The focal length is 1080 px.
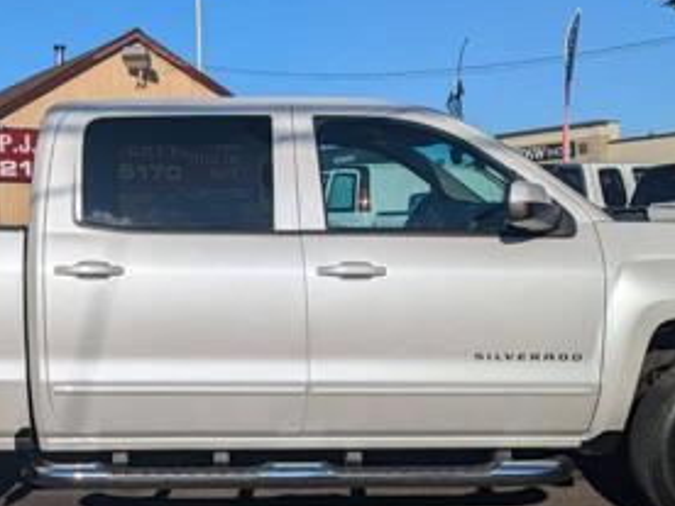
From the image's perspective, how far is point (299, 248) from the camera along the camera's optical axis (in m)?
4.78

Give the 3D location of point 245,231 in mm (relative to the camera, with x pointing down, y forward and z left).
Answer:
(-97, 4803, 412)

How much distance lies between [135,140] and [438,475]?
203cm

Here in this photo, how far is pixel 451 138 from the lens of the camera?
5.14 m

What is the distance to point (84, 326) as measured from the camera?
4582 mm

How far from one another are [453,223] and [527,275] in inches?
17.5

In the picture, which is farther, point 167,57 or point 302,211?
point 167,57

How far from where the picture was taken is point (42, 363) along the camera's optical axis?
4.58 m

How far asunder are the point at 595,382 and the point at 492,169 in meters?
1.07

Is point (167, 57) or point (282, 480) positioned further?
point (167, 57)

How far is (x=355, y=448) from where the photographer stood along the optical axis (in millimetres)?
4878

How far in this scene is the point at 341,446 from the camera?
15.9ft

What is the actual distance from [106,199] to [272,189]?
75cm

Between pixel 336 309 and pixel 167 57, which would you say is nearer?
pixel 336 309

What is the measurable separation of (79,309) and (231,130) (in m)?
1.09

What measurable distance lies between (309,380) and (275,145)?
3.54 feet

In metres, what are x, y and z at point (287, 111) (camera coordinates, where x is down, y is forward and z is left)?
(-0.65, 5.02, 0.24)

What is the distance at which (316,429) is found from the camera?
480 cm

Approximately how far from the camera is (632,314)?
4.95m

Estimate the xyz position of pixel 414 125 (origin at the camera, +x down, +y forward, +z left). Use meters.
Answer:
(-0.59, 5.14, -0.35)

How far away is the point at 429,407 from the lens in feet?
15.9
